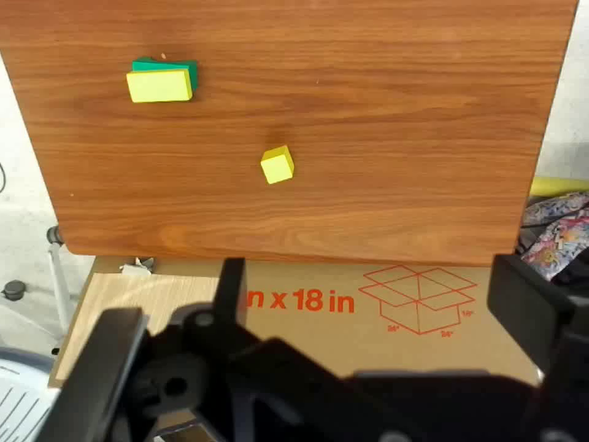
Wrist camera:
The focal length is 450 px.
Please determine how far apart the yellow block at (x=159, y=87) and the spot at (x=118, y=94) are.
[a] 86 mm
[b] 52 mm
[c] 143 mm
a
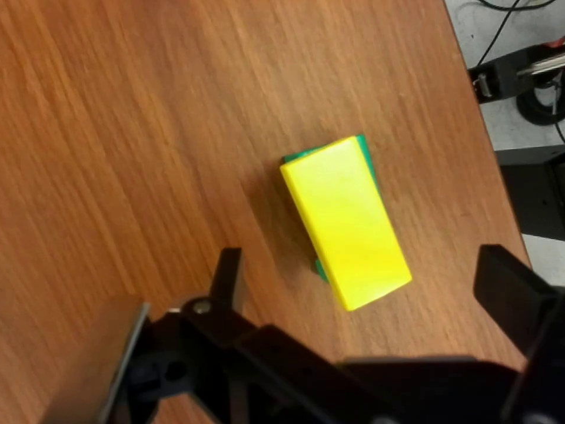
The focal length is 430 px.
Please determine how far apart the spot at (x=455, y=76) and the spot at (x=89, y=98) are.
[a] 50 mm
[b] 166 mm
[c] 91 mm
b
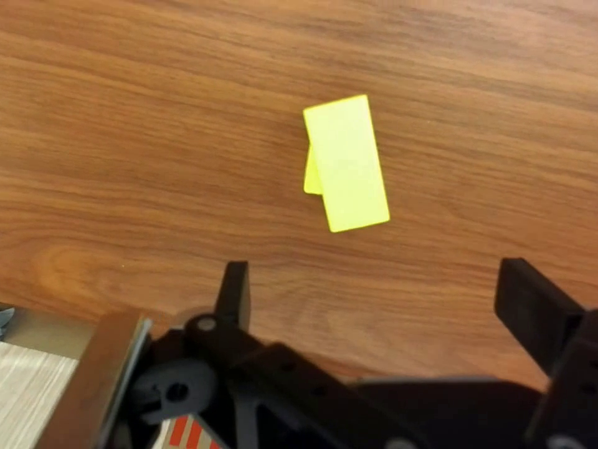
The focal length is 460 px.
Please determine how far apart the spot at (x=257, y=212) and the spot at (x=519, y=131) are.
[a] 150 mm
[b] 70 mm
a
